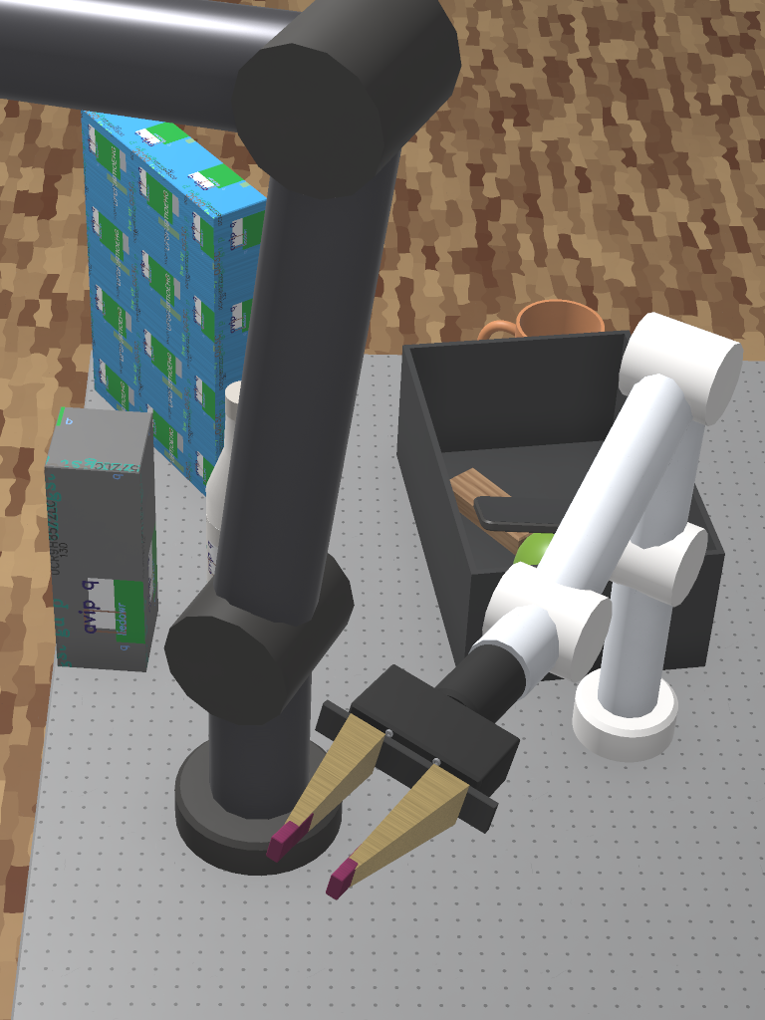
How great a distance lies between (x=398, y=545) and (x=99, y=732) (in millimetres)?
328

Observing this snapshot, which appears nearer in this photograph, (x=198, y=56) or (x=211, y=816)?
(x=198, y=56)

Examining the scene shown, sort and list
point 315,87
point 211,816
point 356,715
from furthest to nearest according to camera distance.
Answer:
point 211,816 → point 356,715 → point 315,87

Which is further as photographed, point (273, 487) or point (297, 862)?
point (297, 862)

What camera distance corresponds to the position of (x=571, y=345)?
2013 mm

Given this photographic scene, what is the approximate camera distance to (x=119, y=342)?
2039 mm

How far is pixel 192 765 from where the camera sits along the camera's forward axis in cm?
171.4

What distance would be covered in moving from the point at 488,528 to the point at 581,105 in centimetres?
244.1

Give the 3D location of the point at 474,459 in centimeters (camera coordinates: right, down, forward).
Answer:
(8.2, -4.5, 206.0)

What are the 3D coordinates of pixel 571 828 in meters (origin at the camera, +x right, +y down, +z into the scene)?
(0.140, 0.237, 1.728)

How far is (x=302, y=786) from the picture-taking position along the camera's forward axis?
1680 mm

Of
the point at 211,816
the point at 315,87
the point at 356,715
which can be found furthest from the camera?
the point at 211,816

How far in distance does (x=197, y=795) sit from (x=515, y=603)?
31.7 cm

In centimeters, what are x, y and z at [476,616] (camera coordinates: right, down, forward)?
(7.3, 8.2, 179.1)

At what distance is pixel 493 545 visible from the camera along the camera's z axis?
1970 millimetres

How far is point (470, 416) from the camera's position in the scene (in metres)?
2.045

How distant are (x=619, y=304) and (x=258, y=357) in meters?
2.312

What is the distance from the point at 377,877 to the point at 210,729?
164 millimetres

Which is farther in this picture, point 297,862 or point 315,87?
point 297,862

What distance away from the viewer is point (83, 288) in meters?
3.646

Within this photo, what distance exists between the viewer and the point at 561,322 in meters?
2.101

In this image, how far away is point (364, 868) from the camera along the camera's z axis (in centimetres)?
131.7

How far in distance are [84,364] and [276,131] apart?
2.241m
